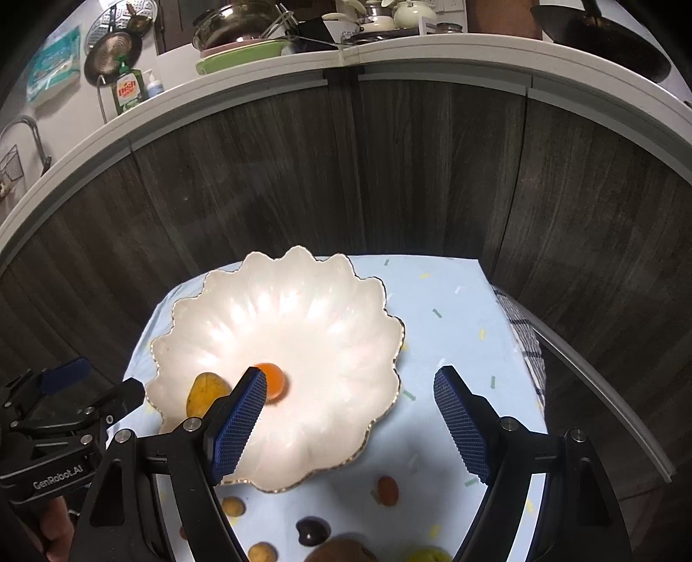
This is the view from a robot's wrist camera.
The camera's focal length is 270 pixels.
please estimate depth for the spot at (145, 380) 285mm.
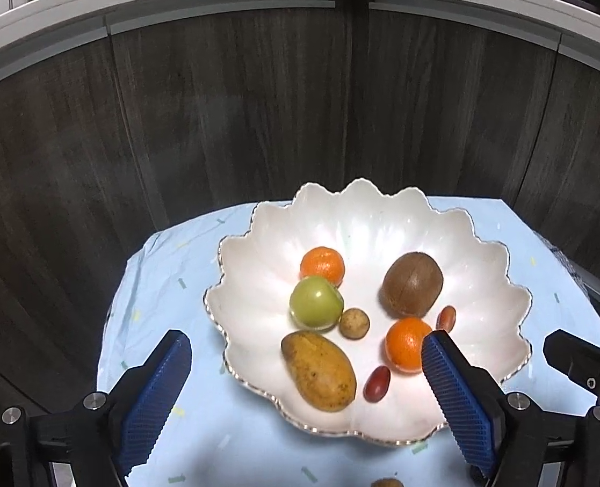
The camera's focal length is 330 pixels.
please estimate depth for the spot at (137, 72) 343mm.
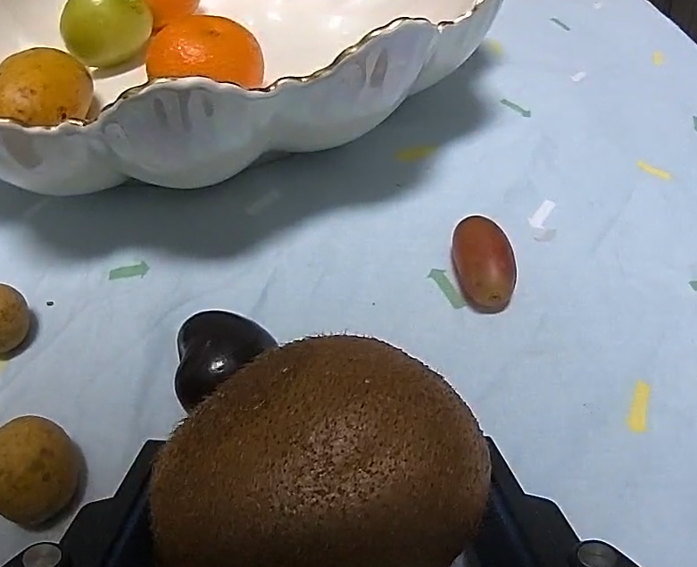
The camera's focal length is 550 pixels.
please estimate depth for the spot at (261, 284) 164mm.
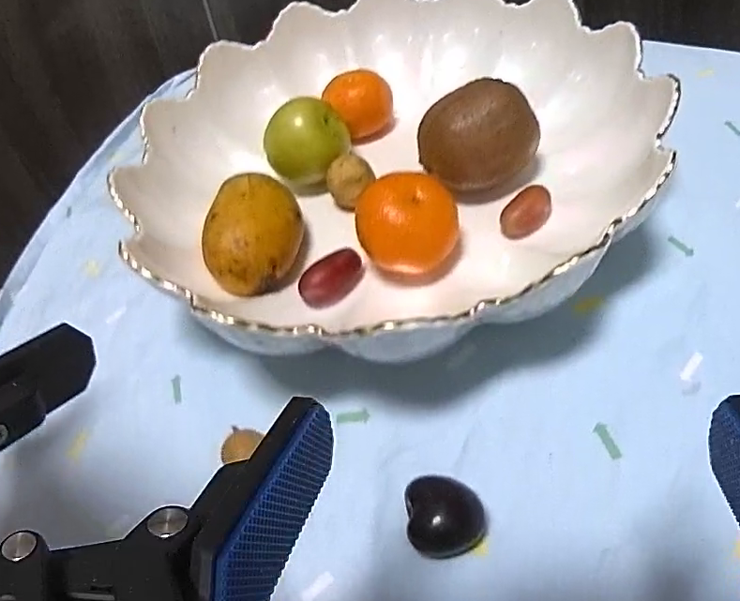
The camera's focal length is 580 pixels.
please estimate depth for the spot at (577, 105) 294mm.
